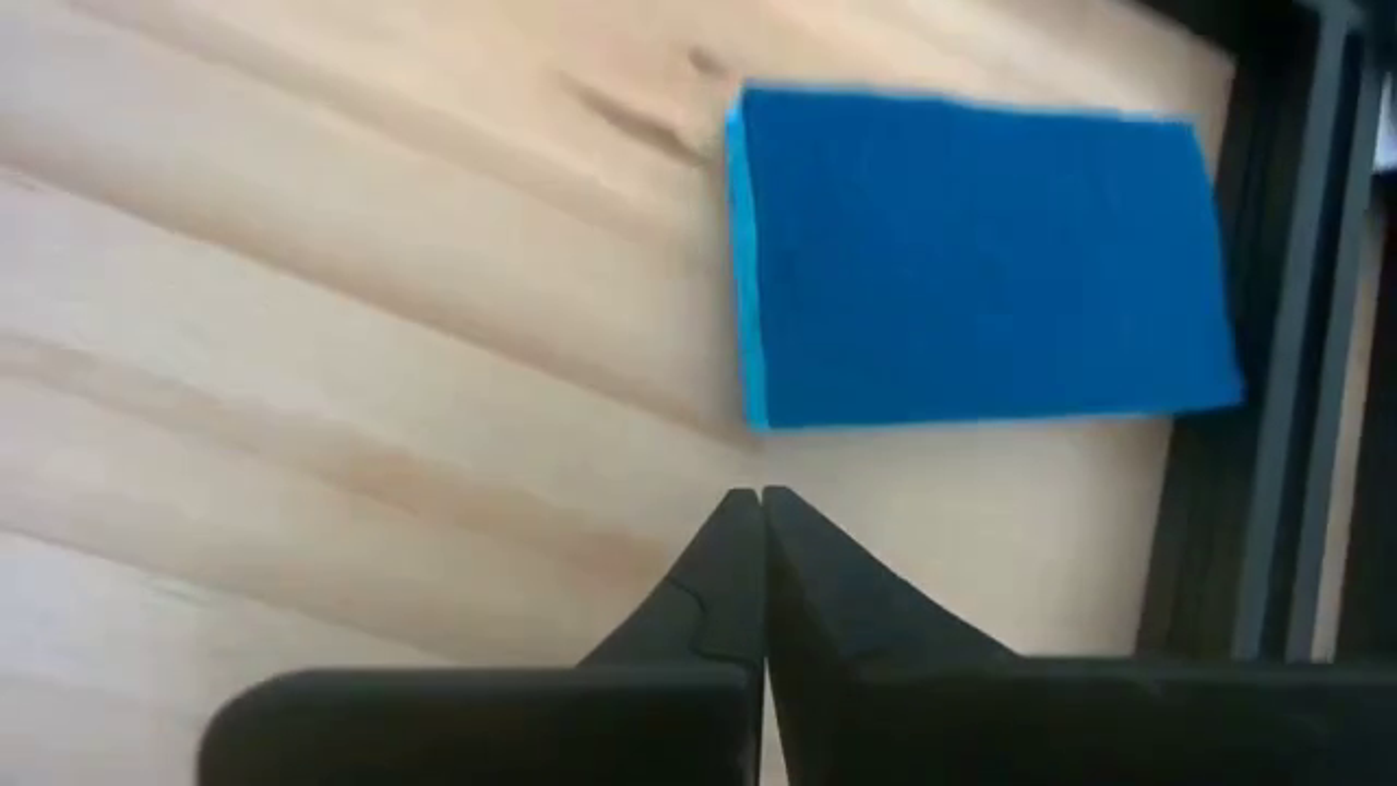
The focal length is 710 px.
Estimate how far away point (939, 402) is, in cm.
13.4
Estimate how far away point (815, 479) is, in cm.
13.6
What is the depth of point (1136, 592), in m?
0.149
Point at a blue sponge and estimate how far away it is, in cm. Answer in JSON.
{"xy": [978, 258], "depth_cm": 14.0}
